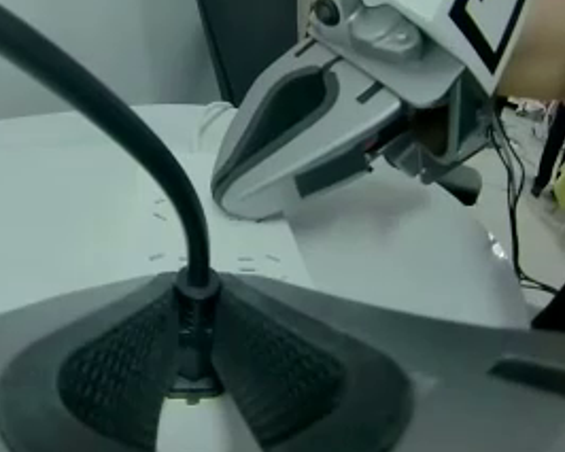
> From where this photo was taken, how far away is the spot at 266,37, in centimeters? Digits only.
65.5
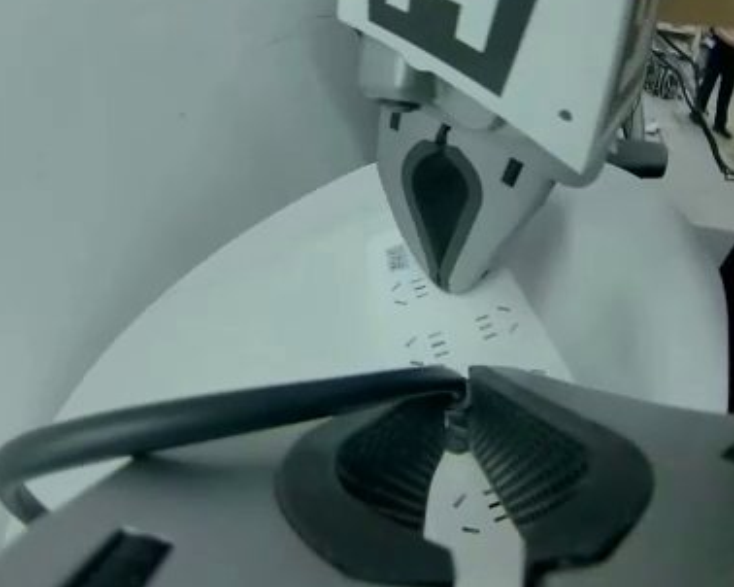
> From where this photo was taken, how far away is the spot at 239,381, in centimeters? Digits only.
24.1
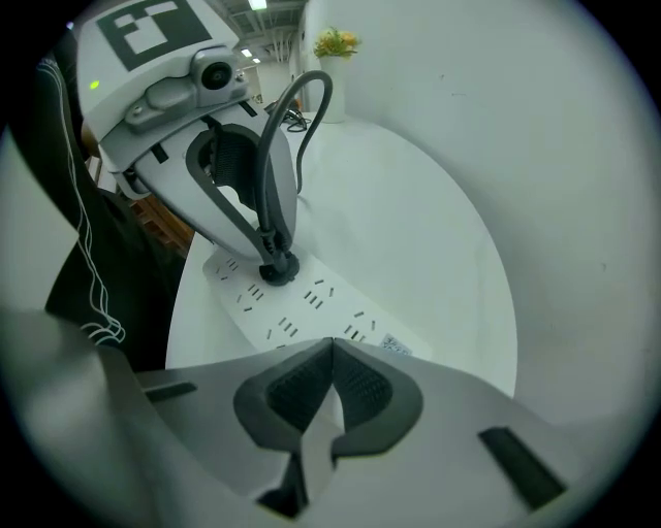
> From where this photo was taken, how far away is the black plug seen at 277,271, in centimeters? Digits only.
12.7
